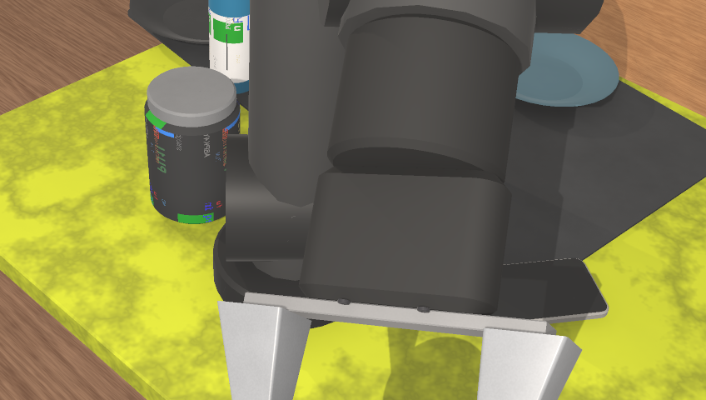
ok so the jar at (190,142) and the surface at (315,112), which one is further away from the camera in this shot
The jar at (190,142)

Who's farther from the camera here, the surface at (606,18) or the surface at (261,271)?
The surface at (606,18)

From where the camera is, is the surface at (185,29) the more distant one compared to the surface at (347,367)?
Yes

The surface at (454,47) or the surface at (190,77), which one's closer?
The surface at (454,47)

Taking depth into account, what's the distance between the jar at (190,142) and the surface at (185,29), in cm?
Roughly 37.0 cm

